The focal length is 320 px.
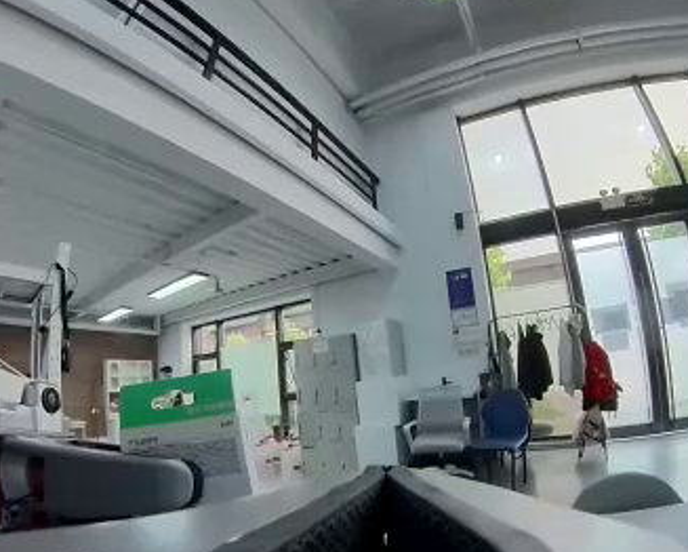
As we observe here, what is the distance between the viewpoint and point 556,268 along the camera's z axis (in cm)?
322.0

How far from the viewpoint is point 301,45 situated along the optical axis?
12.203 feet

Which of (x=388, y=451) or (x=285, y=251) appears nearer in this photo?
(x=388, y=451)

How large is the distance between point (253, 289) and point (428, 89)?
3.925m

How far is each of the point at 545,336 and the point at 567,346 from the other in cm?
46.5

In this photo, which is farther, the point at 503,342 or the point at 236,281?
the point at 236,281

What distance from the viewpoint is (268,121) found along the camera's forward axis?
2.903 meters

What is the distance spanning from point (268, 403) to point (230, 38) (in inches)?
185.02

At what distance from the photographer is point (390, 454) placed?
2.976 meters

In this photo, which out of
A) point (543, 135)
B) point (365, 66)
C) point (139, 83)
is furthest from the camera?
point (365, 66)

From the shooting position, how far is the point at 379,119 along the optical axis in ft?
15.388

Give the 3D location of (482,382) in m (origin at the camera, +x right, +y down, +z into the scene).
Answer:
(1.492, 1.141, 3.085)

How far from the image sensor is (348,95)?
448.4 centimetres

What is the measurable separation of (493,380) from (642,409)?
1.805m

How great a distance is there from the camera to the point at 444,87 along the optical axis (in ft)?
13.032

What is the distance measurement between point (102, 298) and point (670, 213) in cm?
761.6

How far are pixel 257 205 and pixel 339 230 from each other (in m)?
0.845

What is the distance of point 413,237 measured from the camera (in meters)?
3.945

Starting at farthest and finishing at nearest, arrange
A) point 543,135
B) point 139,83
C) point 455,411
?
point 543,135, point 455,411, point 139,83

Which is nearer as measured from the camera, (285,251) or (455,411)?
(455,411)

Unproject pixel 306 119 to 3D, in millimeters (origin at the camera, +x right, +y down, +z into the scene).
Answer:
(-435, -1709, 3356)

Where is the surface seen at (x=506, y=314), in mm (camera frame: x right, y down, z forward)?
(1870, 428, 3349)

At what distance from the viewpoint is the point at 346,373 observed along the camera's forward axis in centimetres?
365.6
